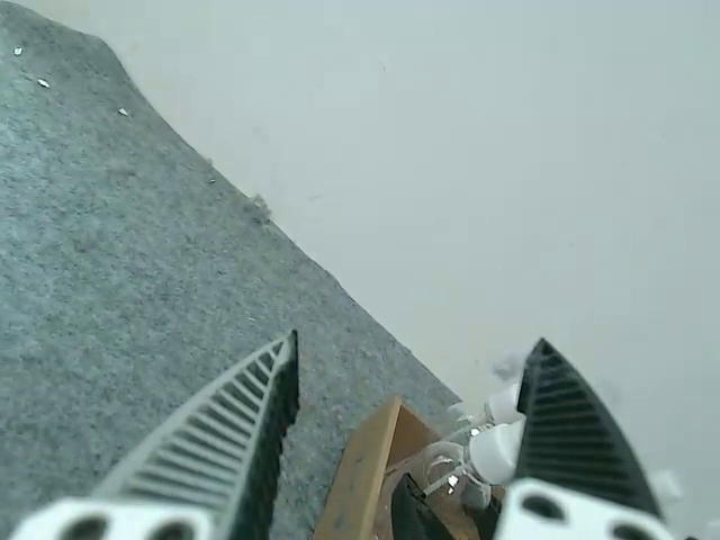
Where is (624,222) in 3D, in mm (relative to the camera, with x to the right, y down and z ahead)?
(236, -47, 449)

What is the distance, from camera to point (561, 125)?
1.452 feet

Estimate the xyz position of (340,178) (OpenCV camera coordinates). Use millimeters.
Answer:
(-16, -100, 521)

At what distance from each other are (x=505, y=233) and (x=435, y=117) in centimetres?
12.7

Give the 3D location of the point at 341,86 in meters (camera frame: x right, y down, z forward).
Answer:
(-0.014, -0.184, 0.495)

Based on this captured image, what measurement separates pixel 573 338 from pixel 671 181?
0.165m

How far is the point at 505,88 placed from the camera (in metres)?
0.449

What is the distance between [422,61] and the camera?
46.5cm

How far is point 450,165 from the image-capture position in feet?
1.583

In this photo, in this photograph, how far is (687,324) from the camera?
46.1 centimetres

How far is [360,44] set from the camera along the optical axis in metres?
0.479

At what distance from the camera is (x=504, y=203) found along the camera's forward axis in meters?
0.476

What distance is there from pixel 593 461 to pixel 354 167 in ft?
1.487

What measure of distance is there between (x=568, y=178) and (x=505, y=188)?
0.054 metres

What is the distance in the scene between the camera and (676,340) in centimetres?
46.8

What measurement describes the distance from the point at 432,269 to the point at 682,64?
268 millimetres

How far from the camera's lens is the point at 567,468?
84 mm

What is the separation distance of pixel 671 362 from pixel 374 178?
1.086ft
